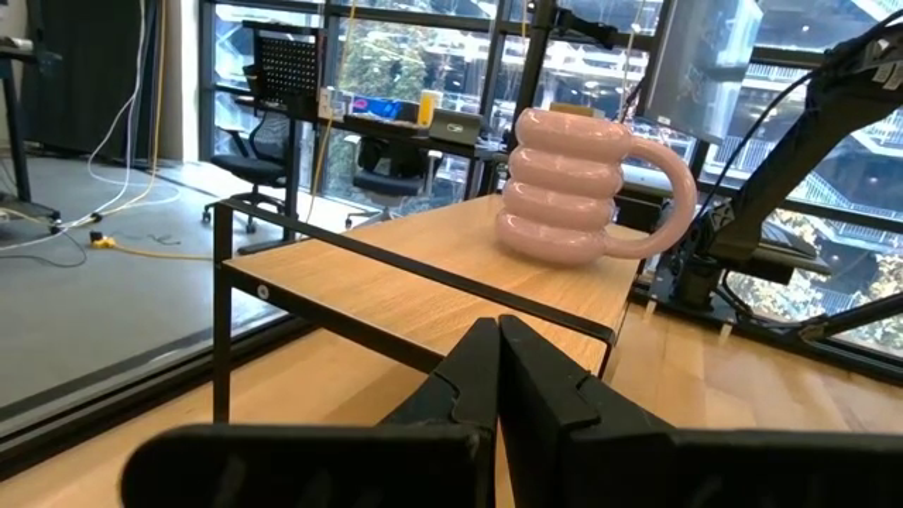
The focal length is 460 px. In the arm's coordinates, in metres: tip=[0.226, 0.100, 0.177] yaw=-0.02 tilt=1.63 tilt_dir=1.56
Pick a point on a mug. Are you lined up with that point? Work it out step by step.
Mug: pixel (593, 191)
Where the gripper would land if it went straight down: below the picture
Error right in the picture: about 0.080 m
Error up in the picture: about 0.209 m
Picture right, in the arm's axes = (cos(yaw), sin(yaw)) = (cos(-0.02), sin(-0.02)) = (1.000, -0.020)
Picture up, in the arm's axes = (-sin(yaw), cos(yaw)) = (0.020, 1.000)
Move = error right * picture right + error up * picture up = 0.080 * (1.000, -0.020) + 0.209 * (0.020, 1.000) = (0.084, 0.207) m
Goal = tip + move = (0.226, 0.100) + (0.084, 0.207) = (0.310, 0.307) m
Distance to move = sqrt(0.084^2 + 0.207^2) = 0.223 m
Lined up (within 0.02 m)? 0.223 >= 0.02, so no
